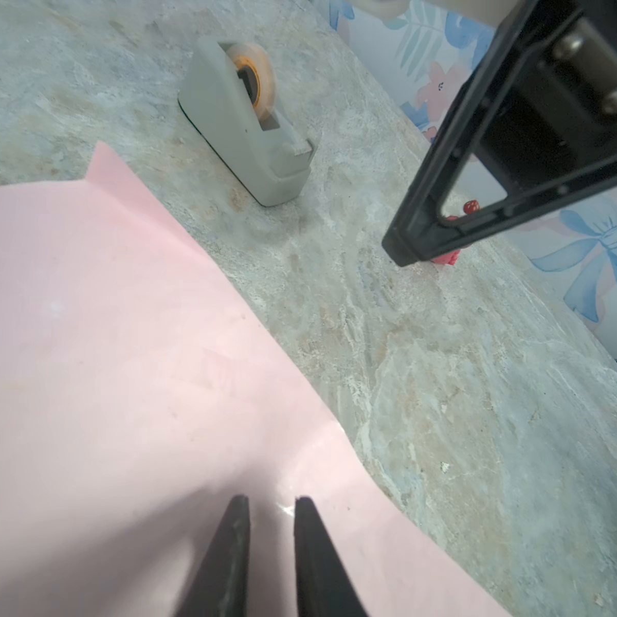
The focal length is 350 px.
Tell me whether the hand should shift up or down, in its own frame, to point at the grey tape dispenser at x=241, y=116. up
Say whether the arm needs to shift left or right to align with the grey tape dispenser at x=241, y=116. left
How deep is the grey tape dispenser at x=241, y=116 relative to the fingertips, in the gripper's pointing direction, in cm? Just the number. 22.4
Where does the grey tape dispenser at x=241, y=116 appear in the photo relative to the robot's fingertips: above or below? above
